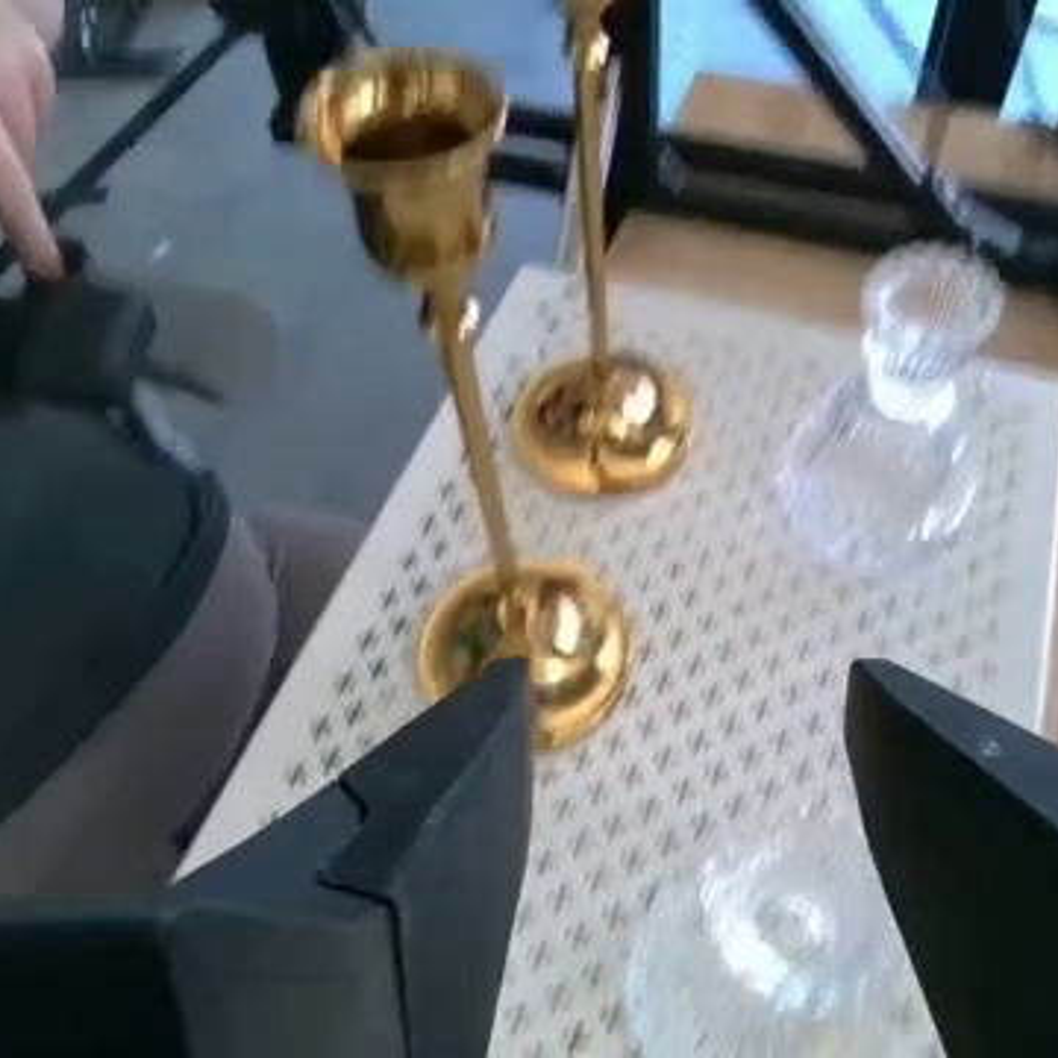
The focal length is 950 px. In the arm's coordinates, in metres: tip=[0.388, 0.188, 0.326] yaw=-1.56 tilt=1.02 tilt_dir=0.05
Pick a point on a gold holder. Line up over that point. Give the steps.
Gold holder: at (401, 107)
Going straight down, the gripper lands at: (699, 1017)
Error right in the image: about -0.045 m
Error up in the image: about 0.096 m
Image right, in the arm's axes = (cos(yaw), sin(yaw)) = (cos(-1.56), sin(-1.56)) = (0.011, -1.000)
Image up, in the arm's axes = (-sin(yaw), cos(yaw)) = (1.000, 0.011)
Move = error right * image right + error up * image up = -0.045 * (0.011, -1.000) + 0.096 * (1.000, 0.011) = (0.096, 0.046) m
Goal = tip + move = (0.388, 0.188) + (0.096, 0.046) = (0.484, 0.234) m
Distance to move = sqrt(0.096^2 + 0.046^2) = 0.106 m
Already lined up (within 0.02 m)? 0.106 >= 0.02, so no
